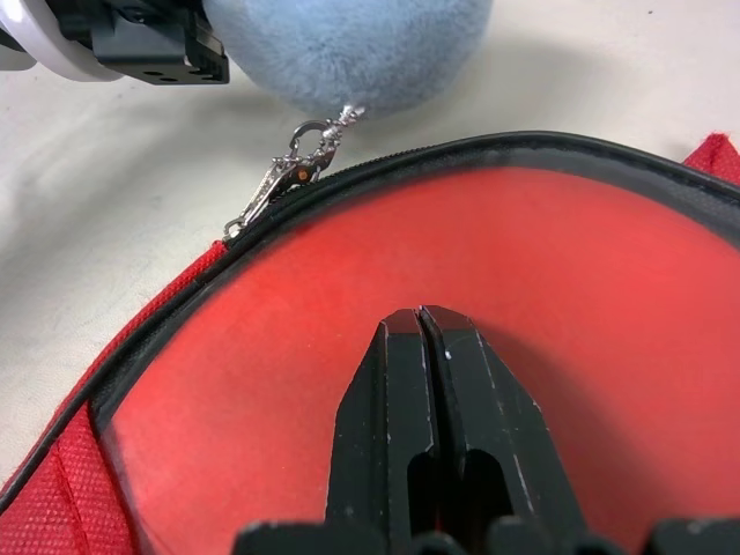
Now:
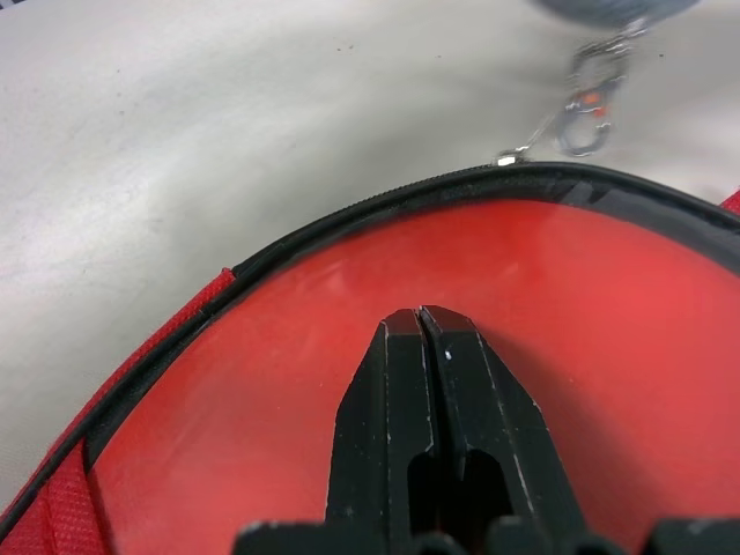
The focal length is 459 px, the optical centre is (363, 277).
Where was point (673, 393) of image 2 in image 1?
[646, 343]
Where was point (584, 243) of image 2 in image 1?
[564, 205]
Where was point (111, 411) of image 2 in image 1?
[117, 377]
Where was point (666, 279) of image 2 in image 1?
[643, 236]
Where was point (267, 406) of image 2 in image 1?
[263, 368]
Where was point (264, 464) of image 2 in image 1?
[261, 421]
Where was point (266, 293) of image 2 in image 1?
[259, 262]
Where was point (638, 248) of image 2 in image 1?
[616, 207]
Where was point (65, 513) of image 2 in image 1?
[79, 470]
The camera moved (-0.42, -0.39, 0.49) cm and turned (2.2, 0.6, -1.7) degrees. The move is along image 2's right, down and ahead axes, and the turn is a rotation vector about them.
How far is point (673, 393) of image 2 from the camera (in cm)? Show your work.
In image 1: (646, 343)
Lens distortion: small
Corrected for the turn = (646, 343) rotated by (-2.2, -0.6, 1.7) degrees = (639, 369)
Disparity in x = 639 − 673 = -34 px
Pixels from centre = 639 − 363 = 276 px
Depth = (focal length × move right − pixels from centre × move ahead) / disparity = (459 × (-0.42) − 276 × 0.49) / (-34) = (-192.78 − 135.24) / (-34) = -328.02 / (-34) = 9.6 cm
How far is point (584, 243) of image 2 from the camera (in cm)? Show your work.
In image 1: (564, 205)
Lens distortion: small
Corrected for the turn = (564, 205) rotated by (-2.2, -0.6, 1.7) degrees = (559, 229)
Disparity in x = 559 − 584 = -25 px
Pixels from centre = 559 − 363 = 196 px
Depth = (focal length × move right − pixels from centre × move ahead) / disparity = (459 × (-0.42) − 196 × 0.49) / (-25) = (-192.78 − 96.04) / (-25) = -288.82 / (-25) = 11.6 cm
